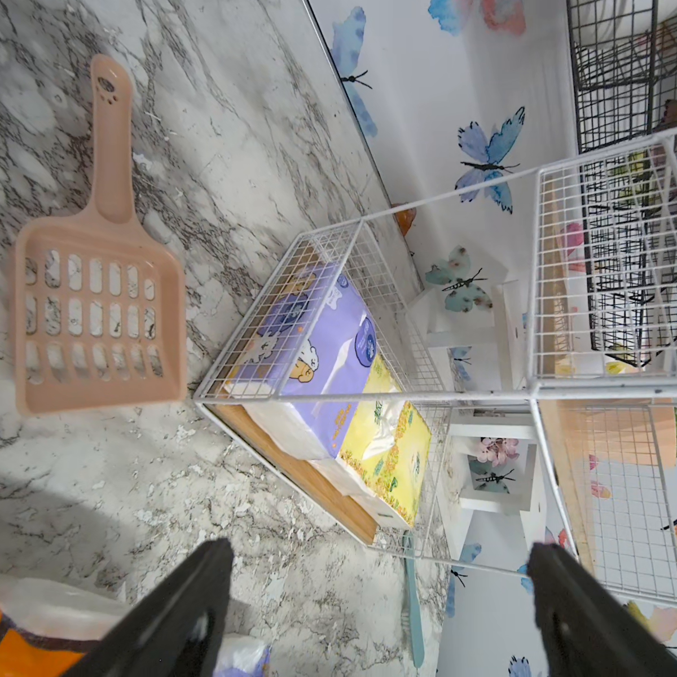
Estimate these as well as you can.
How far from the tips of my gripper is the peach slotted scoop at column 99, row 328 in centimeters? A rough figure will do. ~22 centimetres.
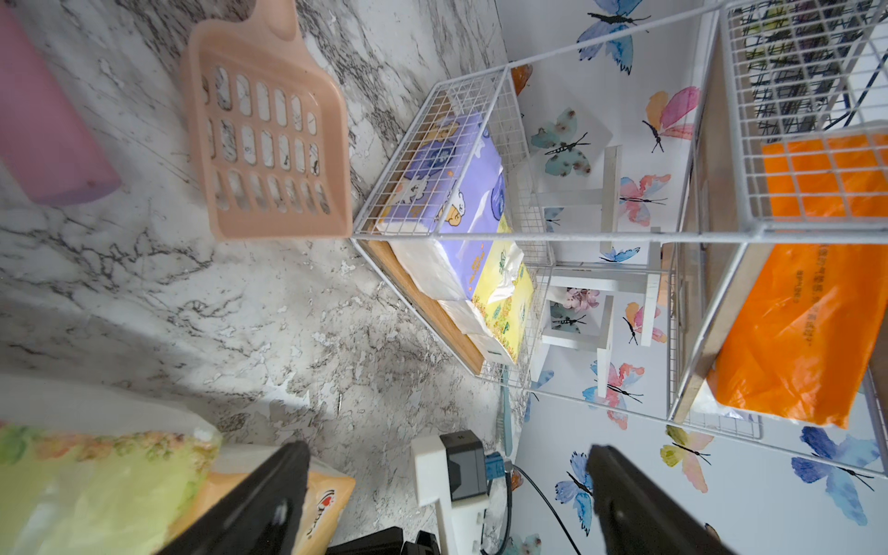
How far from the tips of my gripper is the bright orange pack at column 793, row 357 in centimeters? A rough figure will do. ~22 centimetres.
